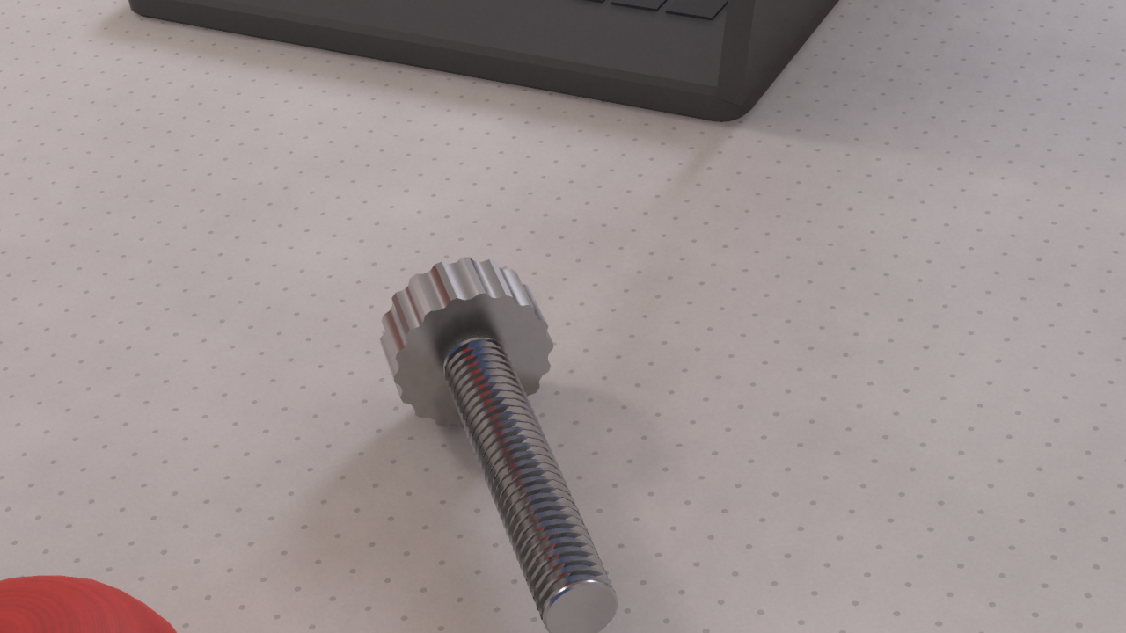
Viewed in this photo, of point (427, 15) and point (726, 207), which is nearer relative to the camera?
point (726, 207)

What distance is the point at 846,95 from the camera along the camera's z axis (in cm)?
54.8

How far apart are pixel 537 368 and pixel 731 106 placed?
138 millimetres

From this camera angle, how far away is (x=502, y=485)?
386 millimetres

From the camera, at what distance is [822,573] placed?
0.390 meters

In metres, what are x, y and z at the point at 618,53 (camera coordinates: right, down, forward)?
(0.017, -0.080, 0.556)

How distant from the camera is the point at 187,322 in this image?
48.4 cm

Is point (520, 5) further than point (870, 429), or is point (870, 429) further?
point (520, 5)

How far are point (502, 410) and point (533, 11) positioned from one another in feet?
0.709

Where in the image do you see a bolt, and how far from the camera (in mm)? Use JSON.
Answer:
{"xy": [477, 373], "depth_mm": 412}

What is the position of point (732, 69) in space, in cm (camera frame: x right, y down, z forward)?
(4.9, -7.1, 52.6)

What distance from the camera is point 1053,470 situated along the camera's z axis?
1.343 ft

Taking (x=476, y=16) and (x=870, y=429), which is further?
(x=476, y=16)

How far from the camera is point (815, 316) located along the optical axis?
18.19 inches

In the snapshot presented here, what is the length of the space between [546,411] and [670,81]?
0.140 m

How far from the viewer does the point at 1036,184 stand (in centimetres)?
50.1

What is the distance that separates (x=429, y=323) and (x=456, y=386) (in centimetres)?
1.6

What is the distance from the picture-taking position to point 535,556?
36.8 centimetres
